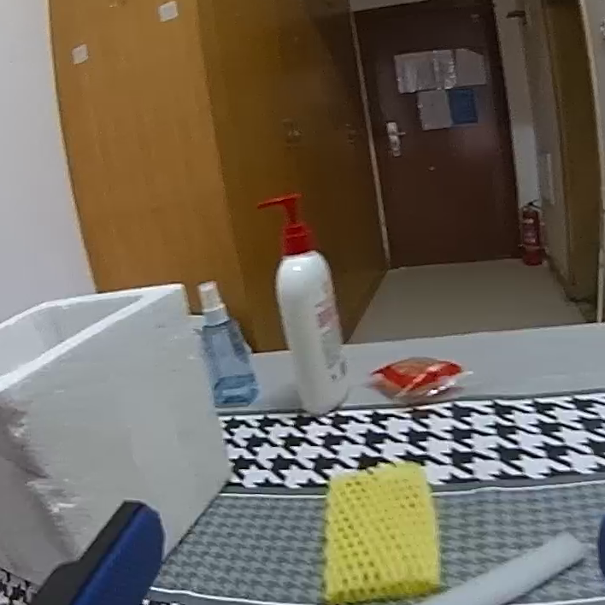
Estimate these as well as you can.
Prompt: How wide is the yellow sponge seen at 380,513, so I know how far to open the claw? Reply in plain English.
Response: To grasp the yellow sponge seen at 380,513, the gripper must open about 68 millimeters.

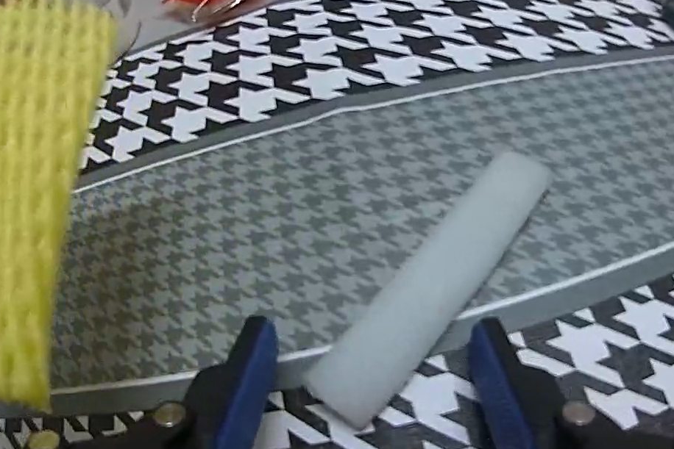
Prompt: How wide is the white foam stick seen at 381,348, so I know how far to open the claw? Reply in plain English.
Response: To grasp the white foam stick seen at 381,348, the gripper must open about 22 millimeters.

